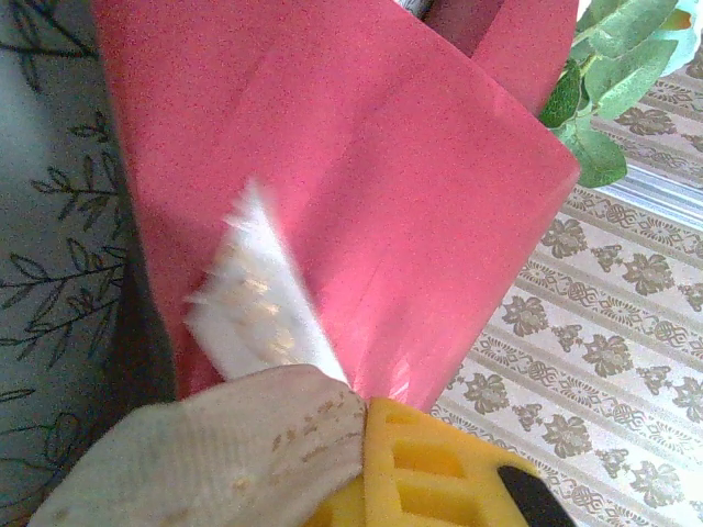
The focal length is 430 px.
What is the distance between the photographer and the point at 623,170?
23.1 centimetres

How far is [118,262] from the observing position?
6.8 cm

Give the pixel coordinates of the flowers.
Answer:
[615,66]

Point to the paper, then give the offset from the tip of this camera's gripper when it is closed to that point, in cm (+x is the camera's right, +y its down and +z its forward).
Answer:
(363, 198), offset (0.0, -5.0, 0.7)

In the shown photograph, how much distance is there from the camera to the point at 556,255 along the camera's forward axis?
2.264 feet

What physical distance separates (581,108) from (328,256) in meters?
0.20

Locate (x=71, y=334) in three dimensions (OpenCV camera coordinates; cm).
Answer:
(-4.4, 1.1, 6.6)

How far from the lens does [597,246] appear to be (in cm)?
67.6

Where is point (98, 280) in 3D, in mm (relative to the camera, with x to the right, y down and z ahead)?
(-40, 3, 66)

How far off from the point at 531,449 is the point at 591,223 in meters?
0.37

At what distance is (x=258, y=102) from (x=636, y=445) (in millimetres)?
775

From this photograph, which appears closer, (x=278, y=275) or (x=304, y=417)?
(x=304, y=417)

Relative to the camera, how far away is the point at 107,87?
0.176ft

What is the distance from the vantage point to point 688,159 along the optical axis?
56.2 cm

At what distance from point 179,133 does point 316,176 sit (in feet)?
0.10

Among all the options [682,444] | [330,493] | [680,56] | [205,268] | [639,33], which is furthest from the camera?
[682,444]

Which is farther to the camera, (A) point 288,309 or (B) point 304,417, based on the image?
(A) point 288,309

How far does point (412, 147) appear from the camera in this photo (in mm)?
104

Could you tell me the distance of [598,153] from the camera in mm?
238
